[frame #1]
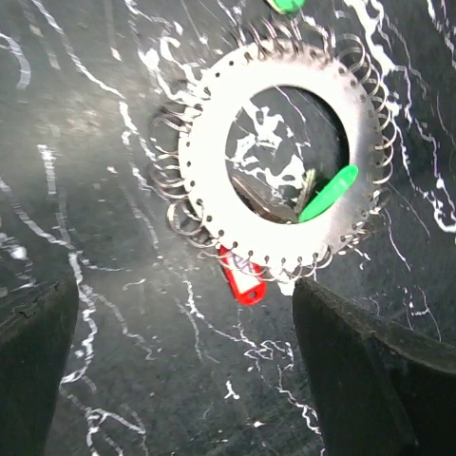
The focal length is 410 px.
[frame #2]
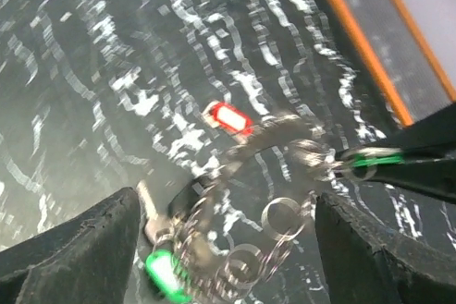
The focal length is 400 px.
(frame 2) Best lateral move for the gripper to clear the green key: right.
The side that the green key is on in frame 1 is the right.
